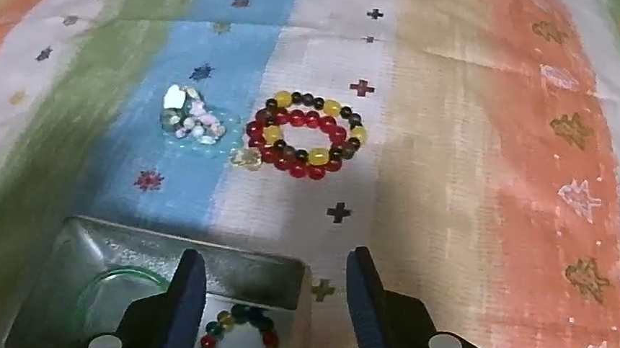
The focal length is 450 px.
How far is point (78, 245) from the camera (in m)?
0.237
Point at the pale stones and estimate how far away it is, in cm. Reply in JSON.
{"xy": [195, 123], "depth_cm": 34.4}
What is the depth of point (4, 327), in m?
0.245
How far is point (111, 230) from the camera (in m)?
0.229
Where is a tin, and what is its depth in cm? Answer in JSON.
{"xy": [83, 242], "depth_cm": 23.9}
